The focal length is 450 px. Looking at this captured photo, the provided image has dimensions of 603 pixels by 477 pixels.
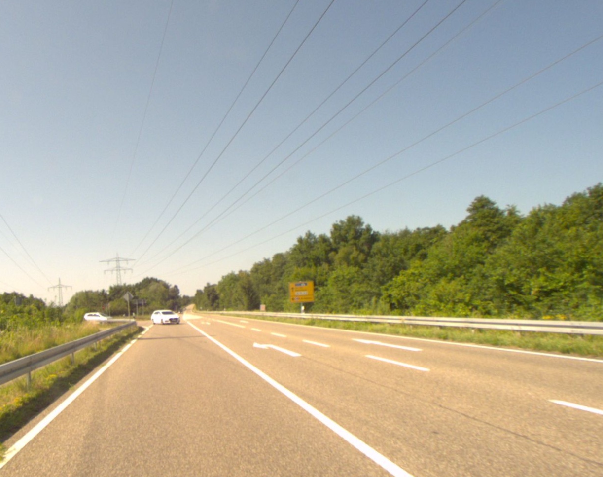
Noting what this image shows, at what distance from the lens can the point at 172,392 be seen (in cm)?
838

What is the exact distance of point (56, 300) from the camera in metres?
37.7

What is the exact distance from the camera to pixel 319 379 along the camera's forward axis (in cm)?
1017

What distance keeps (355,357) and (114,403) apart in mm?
8484

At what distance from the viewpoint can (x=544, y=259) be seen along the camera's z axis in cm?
3035

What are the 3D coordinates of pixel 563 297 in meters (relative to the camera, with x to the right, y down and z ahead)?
(12.35, 3.26, 26.76)

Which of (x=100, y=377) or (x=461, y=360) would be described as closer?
(x=100, y=377)

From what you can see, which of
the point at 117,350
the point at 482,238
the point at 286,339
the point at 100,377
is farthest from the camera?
the point at 482,238

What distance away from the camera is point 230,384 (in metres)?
9.35

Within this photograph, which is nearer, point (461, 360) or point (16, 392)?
point (16, 392)

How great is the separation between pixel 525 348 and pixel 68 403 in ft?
40.9

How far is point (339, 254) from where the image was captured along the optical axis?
83.4 m

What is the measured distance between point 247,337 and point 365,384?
47.7ft

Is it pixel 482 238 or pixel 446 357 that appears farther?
pixel 482 238

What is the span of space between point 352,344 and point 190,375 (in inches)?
374

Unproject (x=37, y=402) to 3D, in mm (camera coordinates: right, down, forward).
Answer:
(-4593, 2827, 6699)

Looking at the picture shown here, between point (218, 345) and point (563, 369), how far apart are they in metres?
11.7

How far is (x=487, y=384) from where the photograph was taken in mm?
9700

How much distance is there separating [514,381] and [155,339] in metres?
16.7

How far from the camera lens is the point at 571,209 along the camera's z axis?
96960 mm

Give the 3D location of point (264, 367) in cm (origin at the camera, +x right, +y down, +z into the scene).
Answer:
(-105, 348, 1206)

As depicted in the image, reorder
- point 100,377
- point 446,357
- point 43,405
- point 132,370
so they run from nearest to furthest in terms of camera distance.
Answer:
point 43,405 → point 100,377 → point 132,370 → point 446,357

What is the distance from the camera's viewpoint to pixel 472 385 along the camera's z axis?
9600mm
